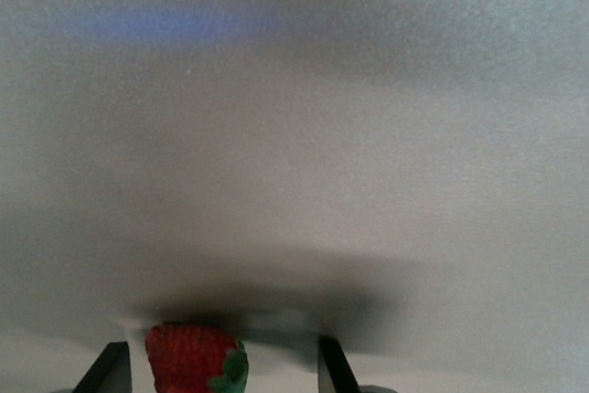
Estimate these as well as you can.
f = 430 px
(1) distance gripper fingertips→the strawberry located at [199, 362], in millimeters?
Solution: 30 millimeters, roughly.
